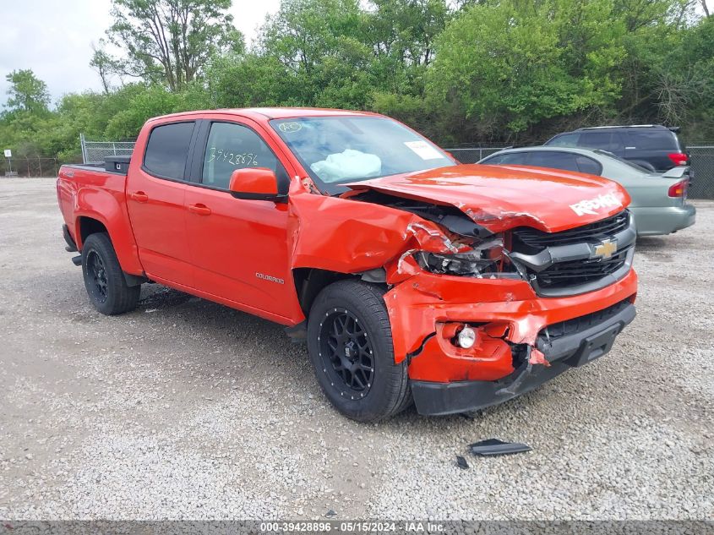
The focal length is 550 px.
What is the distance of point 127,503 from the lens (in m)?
2.69

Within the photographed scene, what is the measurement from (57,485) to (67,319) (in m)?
3.14

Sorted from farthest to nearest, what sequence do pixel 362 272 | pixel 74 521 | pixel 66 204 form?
pixel 66 204 → pixel 362 272 → pixel 74 521

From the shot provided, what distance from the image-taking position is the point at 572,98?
16.4 m

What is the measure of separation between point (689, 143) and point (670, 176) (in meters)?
10.3

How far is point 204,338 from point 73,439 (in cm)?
173

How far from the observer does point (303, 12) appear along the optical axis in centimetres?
2562

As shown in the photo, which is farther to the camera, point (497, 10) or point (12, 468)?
point (497, 10)

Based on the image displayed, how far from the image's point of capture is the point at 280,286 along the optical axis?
3676 millimetres

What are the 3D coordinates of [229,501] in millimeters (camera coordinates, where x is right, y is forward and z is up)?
(-618, 2674, -1133)

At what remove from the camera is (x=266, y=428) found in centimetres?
334

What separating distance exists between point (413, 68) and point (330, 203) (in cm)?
2149

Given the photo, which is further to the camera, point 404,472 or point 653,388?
point 653,388

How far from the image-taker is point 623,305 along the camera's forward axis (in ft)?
11.2

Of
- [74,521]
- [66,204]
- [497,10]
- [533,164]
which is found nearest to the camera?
[74,521]

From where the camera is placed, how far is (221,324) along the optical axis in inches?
209

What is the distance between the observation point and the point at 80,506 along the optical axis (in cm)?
267

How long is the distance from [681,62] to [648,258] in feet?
40.2

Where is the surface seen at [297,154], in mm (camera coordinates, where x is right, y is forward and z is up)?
(-394, 3682, 755)

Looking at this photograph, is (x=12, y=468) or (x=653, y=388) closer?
(x=12, y=468)

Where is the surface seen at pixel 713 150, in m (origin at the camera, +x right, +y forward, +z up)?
(9.44, 14.62, 3.11)

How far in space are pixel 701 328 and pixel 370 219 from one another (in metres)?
3.48

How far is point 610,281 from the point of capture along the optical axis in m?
3.22
